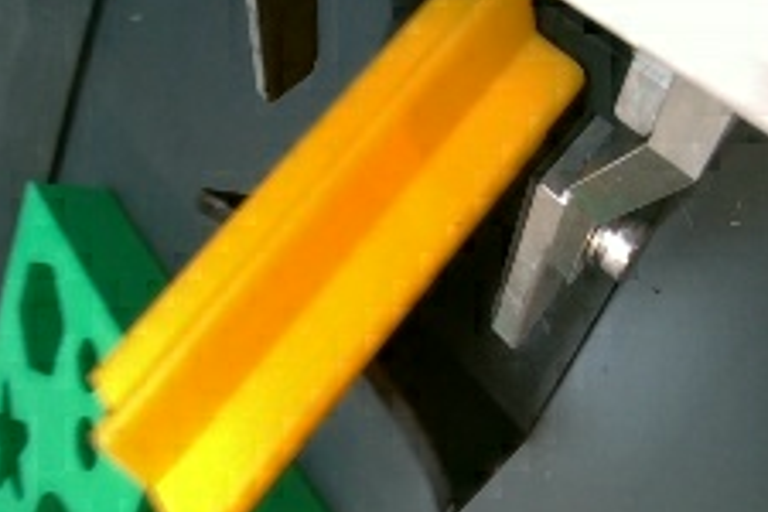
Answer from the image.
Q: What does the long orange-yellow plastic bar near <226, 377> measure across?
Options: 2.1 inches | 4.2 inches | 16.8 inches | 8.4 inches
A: 2.1 inches
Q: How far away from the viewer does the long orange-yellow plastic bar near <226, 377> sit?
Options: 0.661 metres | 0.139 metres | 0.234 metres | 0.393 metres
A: 0.139 metres
